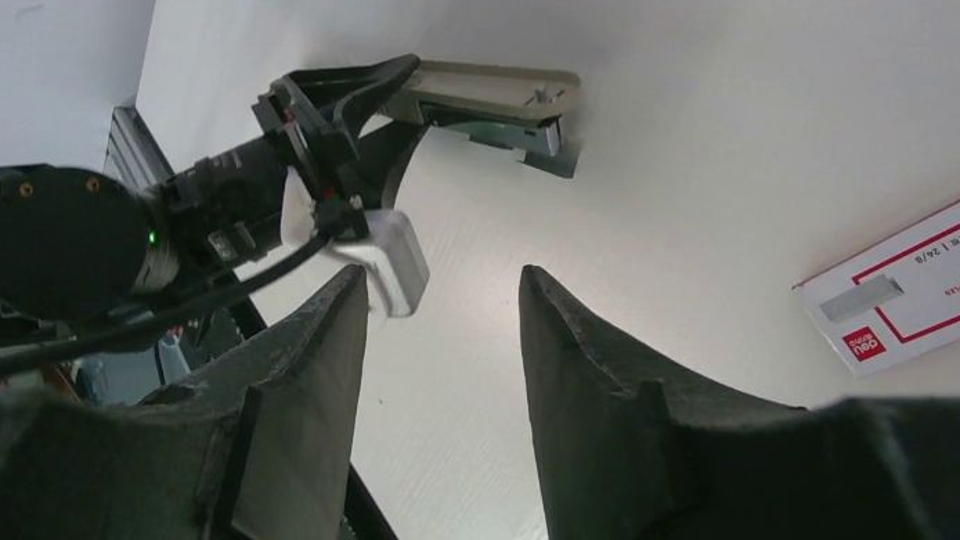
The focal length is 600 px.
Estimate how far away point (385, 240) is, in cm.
22.8
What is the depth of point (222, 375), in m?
0.08
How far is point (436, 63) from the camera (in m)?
0.35
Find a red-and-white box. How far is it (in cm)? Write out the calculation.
Pixel: (923, 292)
Opposite edges: (896, 233), (953, 341)
Size in pixels = √((953 − 896)² + (341 − 233)²) = 122 px
Real size ≈ 3.9 cm
Distance from the camera = focal length × real size / size in pixels = 600 × 3.9 / 122 = 19.2 cm
